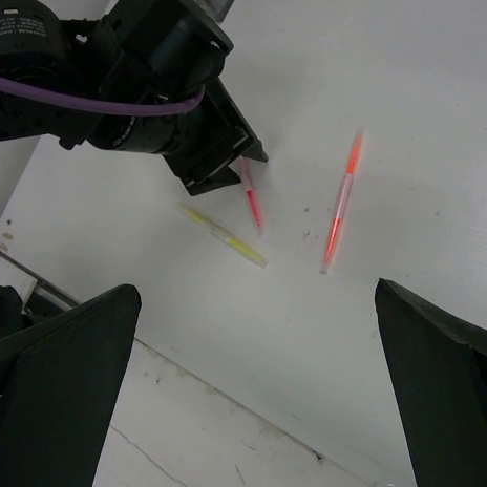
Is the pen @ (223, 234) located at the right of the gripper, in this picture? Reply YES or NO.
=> NO.
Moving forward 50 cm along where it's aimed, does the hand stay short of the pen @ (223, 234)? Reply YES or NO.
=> NO.
